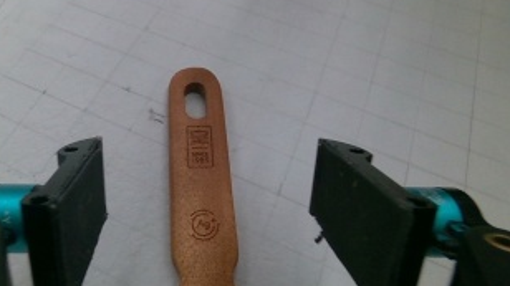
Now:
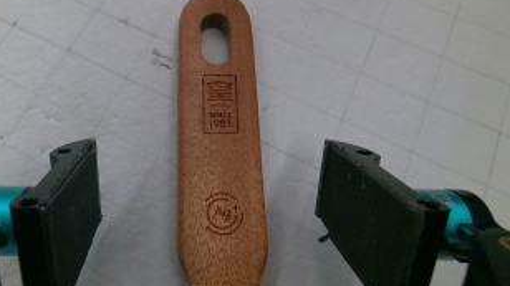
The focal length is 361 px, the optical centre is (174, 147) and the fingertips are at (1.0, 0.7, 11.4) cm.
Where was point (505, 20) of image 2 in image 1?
[407, 84]
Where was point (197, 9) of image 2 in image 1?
[181, 79]
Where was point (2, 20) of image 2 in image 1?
[35, 89]
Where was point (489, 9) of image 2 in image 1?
[394, 76]
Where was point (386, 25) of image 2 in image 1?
[322, 88]
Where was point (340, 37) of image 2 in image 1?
[288, 97]
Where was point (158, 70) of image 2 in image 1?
[153, 124]
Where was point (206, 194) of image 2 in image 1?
[191, 211]
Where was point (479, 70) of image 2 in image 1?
[391, 119]
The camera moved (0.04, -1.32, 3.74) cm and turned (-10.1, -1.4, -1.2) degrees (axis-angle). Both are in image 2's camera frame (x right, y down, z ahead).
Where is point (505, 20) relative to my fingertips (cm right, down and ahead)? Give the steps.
Same point in image 1: (407, 84)
Lens distortion: small
Corrected for the turn = (407, 84) rotated by (10.1, 1.4, 1.2) degrees = (433, 19)
Parallax in x = 433 - 505 = -72 px
Pixels from centre = 433 - 174 = 259 px
Depth = (focal length × move right - pixels from centre × move ahead) / parallax = (361 × 0.04 - 259 × 3.74) / (-72) = (14.44 - 968.66) / (-72) = -954.22 / (-72) = 13.3 cm
Right of the camera = (x - centre x) × depth / focal length = (505 - 174) × 13.3 / 361 = 12.2 cm
Down from the camera = (y - centre y) × depth / focal length = (20 - 147) × 13.3 / 361 = -4.7 cm
Offset = (right, down, depth) - fingertips = (12.2, -4.7, 13.3) - (1.0, 0.7, 11.4) = (11.2, -5.4, 1.9) cm
If I closed now, would that point be between the fingertips? no
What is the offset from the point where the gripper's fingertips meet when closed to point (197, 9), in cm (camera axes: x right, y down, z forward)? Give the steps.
Same point in image 1: (181, 79)
Lens distortion: small
Corrected for the turn = (181, 79) rotated by (10.1, 1.4, 1.2) degrees = (193, 10)
Parallax in x = 193 - 197 = -4 px, too small to triangulate
Depth by eye ≈ 12.3 cm
Right of the camera = (x - centre x) × depth / focal length = (197 - 174) × 12.3 / 361 = 0.8 cm
Down from the camera = (y - centre y) × depth / focal length = (9 - 147) × 12.3 / 361 = -4.7 cm
Offset = (right, down, depth) - fingertips = (0.8, -4.7, 12.3) - (1.0, 0.7, 11.4) = (-0.2, -5.4, 0.9) cm
If I closed now, would that point be between the fingertips? no
